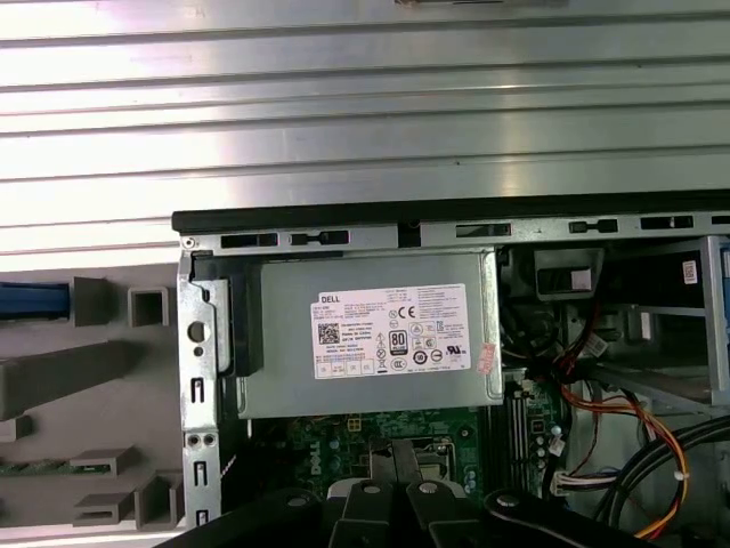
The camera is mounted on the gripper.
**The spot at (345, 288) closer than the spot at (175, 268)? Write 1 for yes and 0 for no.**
1

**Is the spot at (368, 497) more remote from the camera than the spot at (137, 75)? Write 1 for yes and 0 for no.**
0

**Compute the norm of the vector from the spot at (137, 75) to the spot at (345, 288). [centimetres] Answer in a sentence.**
A straight line from the spot at (137, 75) to the spot at (345, 288) would be 30.4 cm long.

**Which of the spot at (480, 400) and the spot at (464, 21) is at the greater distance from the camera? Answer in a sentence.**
Of the spot at (480, 400) and the spot at (464, 21), the more distant from the viewpoint is the spot at (464, 21).

